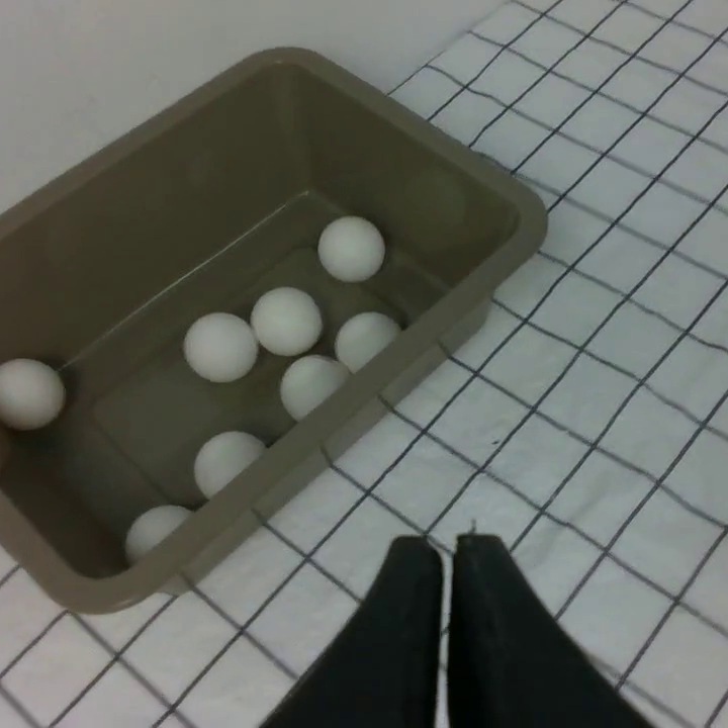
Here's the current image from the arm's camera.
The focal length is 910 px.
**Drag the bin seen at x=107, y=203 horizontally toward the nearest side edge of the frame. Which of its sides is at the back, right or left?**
right

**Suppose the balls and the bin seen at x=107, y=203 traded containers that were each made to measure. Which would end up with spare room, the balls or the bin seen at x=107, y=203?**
the balls

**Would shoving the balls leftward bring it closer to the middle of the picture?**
no

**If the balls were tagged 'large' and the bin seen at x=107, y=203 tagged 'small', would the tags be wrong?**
yes

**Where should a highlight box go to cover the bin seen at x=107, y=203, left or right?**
left

